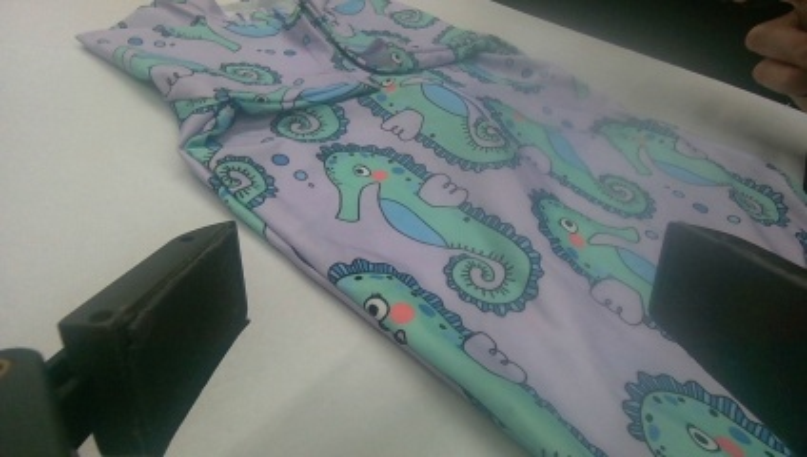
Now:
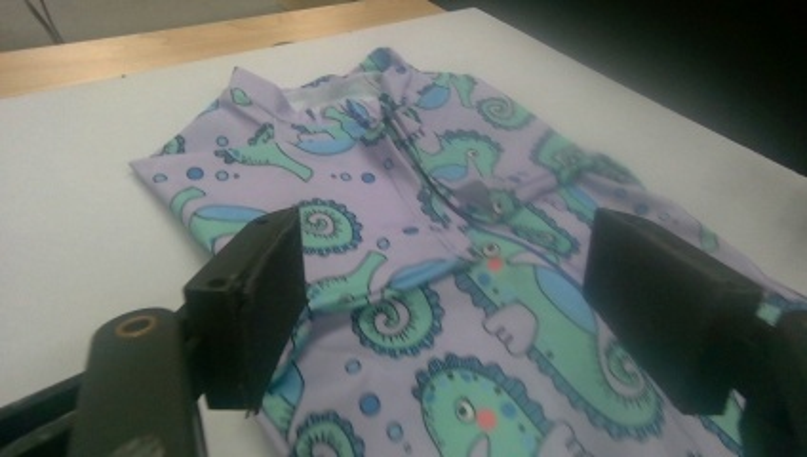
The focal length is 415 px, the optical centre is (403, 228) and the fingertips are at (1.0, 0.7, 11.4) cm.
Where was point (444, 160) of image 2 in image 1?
[356, 42]
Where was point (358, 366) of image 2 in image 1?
[271, 139]
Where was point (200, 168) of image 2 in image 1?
[139, 38]
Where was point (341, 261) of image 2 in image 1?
[262, 88]
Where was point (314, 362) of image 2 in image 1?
[235, 139]
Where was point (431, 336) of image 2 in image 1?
[337, 134]
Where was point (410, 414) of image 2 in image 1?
[314, 167]
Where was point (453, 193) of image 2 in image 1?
[360, 55]
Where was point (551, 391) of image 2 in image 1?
[432, 156]
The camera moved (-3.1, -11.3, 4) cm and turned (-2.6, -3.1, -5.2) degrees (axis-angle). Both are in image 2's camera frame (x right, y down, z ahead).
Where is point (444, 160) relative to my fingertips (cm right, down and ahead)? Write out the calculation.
In image 1: (356, 42)
Lens distortion: small
Without the rotation = (356, 42) rotated by (2.6, 3.1, 5.2) degrees = (396, 17)
Shift in y = 17 − 160 = -143 px
Pixels from centre = 17 − 228 = -211 px
Depth = (focal length × move down − pixels from centre × move ahead) / shift = (415 × (-11.3) − (-211) × 4) / (-143) = (-4689.5 − (-844)) / (-143) = -3845.5 / (-143) = 26.9 cm
Right of the camera = (x − centre x) × depth / focal length = (444 − 403) × 26.9 / 415 = 2.7 cm
Down from the camera = (y − centre y) × depth / focal length = (160 − 228) × 26.9 / 415 = -4.4 cm
From the fingertips = (right, down, depth) − fingertips = (2.7, -4.4, 26.9) − (1.0, 0.7, 11.4) = (1.7, -5.1, 15.5) cm
Would closing now pinch that exact spot? no
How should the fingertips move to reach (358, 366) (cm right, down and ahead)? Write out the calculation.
In image 1: (271, 139)
Lens distortion: small
Without the rotation = (271, 139) rotated by (2.6, 3.1, 5.2) degrees = (303, 110)
Shift in y = 110 − 366 = -256 px
Pixels from centre = 110 − 228 = -118 px
Depth = (focal length × move down − pixels from centre × move ahead) / shift = (415 × (-11.3) − (-118) × 4) / (-256) = (-4689.5 − (-472)) / (-256) = -4217.5 / (-256) = 16.5 cm
Right of the camera = (x − centre x) × depth / focal length = (358 − 403) × 16.5 / 415 = -1.8 cm
Down from the camera = (y − centre y) × depth / focal length = (366 − 228) × 16.5 / 415 = 5.5 cm
From the fingertips = (right, down, depth) − fingertips = (-1.8, 5.5, 16.5) − (1.0, 0.7, 11.4) = (-2.8, 4.8, 5.1) cm
Would closing now pinch that exact spot? no
